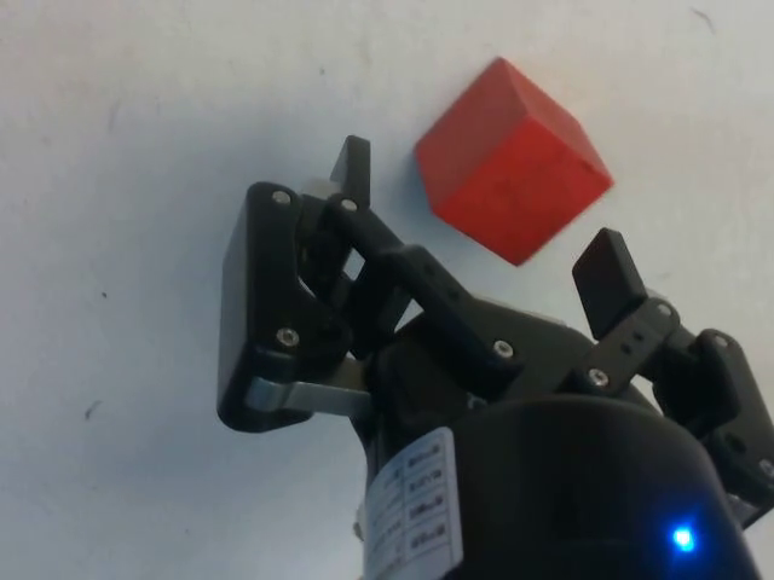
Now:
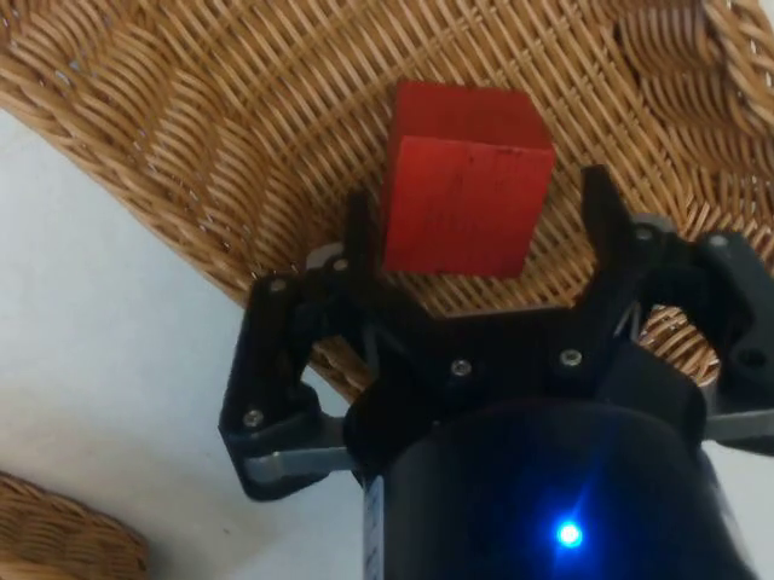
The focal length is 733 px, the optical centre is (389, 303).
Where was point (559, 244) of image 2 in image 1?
out of view
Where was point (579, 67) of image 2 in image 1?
out of view
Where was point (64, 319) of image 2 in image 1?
out of view
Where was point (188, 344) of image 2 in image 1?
out of view
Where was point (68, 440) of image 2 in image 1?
out of view
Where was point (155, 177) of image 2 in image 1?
out of view
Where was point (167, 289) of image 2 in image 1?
out of view
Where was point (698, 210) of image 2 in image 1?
out of view
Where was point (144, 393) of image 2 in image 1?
out of view
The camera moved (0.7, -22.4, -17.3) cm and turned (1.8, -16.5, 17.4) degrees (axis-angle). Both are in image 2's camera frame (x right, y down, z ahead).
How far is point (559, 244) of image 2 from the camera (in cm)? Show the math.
Match in image 1: out of view, so can't triangulate
Estimated depth ≈ 31.3 cm
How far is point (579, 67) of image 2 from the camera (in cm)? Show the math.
Match in image 1: out of view, so can't triangulate
Estimated depth ≈ 27.6 cm
